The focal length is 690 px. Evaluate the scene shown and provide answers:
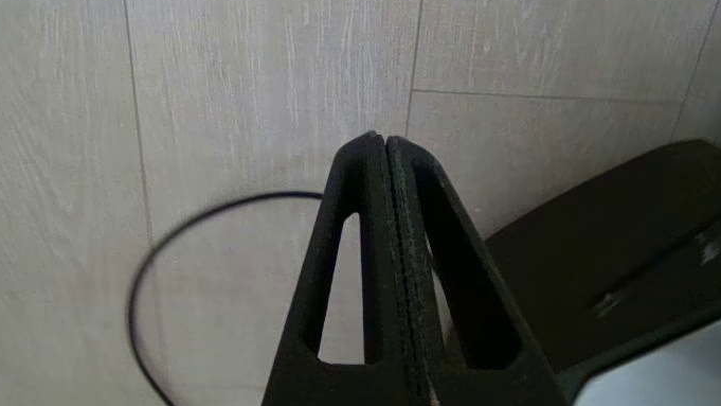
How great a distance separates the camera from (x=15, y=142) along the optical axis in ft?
1.679

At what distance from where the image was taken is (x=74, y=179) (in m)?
0.530

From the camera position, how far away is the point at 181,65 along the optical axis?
1.579 ft

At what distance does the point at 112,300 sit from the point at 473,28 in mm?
380

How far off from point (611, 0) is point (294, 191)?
0.264 m

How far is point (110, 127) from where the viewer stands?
50.7 cm

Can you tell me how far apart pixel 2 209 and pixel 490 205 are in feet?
1.298

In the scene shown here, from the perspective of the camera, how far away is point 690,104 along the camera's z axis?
1.660ft

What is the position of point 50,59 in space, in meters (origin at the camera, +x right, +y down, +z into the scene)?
(-0.223, -0.103, 0.476)

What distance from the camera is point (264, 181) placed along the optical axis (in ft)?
1.750

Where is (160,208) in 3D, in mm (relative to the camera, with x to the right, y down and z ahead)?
(-162, 4, 544)

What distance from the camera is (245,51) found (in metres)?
0.478

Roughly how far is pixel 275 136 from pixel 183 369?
260 millimetres

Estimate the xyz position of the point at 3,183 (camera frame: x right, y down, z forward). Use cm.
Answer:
(-28.6, -1.5, 53.1)

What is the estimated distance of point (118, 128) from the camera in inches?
19.96

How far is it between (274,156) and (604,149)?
250mm

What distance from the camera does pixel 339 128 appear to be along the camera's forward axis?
1.680 feet

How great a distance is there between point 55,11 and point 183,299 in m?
0.260
